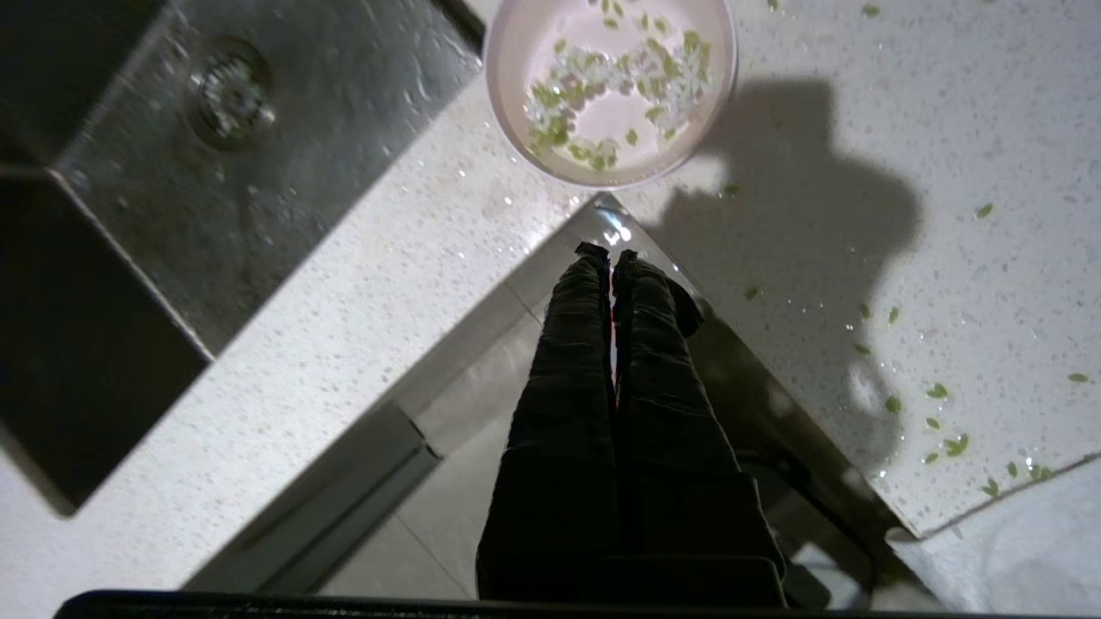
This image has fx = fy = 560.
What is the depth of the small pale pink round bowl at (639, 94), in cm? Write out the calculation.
Actual size: about 11.8 cm
Endpoints: (489, 94), (729, 94)
Apparent size = 729 - 489 = 240 px
Distance from the camera = focal length * actual size / apparent size = 560 * 11.8 / 240 = 27.5 cm
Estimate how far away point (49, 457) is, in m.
0.47
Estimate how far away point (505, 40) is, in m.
0.28
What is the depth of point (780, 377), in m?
0.31
